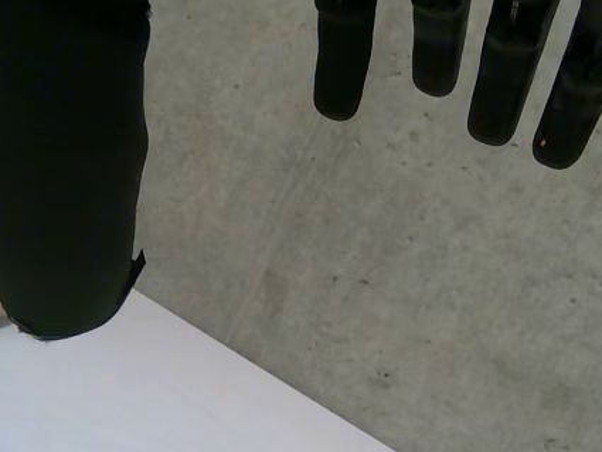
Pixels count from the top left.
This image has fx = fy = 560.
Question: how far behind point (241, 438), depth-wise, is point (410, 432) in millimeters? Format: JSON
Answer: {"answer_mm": 123}

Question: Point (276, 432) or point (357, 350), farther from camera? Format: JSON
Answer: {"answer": "point (357, 350)"}

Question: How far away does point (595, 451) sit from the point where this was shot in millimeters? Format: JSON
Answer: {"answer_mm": 584}

